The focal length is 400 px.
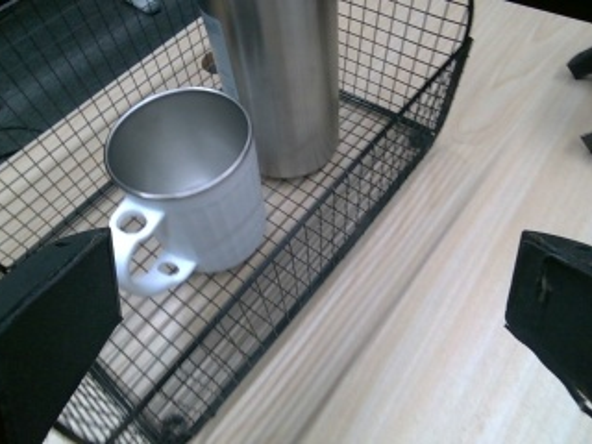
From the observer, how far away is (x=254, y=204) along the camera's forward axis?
0.838ft

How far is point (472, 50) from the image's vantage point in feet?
1.392

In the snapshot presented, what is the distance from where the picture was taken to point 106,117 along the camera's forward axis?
403 millimetres

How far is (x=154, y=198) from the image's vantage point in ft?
0.683

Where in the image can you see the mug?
[191,180]

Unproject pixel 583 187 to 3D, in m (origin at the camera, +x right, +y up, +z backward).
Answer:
(0.228, 0.027, -0.328)

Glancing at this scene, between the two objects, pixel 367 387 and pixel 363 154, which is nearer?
pixel 363 154

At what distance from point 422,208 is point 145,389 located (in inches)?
9.61

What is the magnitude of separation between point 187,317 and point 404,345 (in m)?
0.151

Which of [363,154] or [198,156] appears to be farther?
[198,156]

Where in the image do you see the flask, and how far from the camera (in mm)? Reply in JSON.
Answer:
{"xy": [285, 78], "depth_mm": 254}

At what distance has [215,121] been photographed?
10.59 inches

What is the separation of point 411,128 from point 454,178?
0.061 meters

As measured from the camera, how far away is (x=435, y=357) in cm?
26.5

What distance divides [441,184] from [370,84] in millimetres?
134

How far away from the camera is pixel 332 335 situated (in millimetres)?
275

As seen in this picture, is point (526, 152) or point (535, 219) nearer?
point (535, 219)

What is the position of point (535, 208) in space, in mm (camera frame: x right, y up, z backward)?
(186, 11, -321)

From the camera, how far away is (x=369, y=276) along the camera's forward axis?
297 millimetres
